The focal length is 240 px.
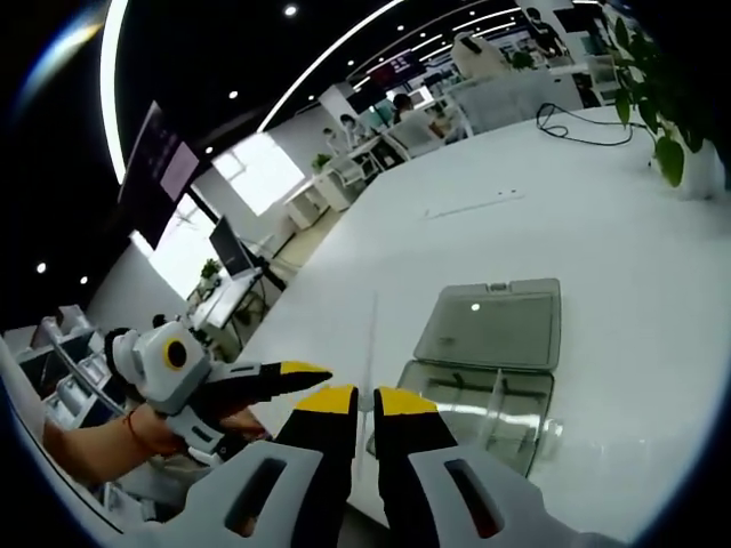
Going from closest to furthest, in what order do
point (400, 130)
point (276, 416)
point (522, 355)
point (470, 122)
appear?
1. point (522, 355)
2. point (276, 416)
3. point (470, 122)
4. point (400, 130)

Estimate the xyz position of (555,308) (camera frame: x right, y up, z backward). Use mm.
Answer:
(198, -31, -196)

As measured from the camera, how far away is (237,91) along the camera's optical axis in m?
2.758

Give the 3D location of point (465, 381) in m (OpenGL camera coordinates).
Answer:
(0.107, -0.112, -0.231)

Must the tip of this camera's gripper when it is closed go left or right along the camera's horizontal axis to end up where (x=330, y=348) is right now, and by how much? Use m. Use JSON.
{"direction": "left", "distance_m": 0.071}

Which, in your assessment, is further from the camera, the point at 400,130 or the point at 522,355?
the point at 400,130

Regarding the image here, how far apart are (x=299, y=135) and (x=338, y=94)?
1489mm

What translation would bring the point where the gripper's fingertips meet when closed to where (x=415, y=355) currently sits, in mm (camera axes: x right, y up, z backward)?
(51, -26, -138)

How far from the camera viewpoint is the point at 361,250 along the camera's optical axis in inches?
25.82

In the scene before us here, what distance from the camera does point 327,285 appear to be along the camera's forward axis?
62.6 centimetres

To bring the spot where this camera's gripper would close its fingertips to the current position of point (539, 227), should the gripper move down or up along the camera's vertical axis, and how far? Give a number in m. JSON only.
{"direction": "up", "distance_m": 0.145}

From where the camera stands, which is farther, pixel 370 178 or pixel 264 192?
pixel 264 192

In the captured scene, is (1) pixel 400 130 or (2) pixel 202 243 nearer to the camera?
(1) pixel 400 130

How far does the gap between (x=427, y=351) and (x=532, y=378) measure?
0.127 meters

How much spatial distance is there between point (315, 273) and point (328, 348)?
1.136 feet

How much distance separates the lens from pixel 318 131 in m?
5.447

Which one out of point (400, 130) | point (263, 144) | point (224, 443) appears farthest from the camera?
point (263, 144)

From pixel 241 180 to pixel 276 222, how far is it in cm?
124.8

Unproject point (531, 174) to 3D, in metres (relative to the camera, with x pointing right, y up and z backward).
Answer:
(0.374, 0.239, -0.417)

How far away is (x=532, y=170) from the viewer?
16.60 inches

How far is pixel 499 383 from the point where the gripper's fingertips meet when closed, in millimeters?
132

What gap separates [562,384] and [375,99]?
3767mm

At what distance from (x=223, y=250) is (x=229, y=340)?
2.217 meters

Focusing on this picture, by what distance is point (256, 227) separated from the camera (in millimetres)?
4591

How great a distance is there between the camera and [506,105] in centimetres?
80.3

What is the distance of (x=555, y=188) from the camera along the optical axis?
1.109ft

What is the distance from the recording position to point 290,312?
0.651 metres
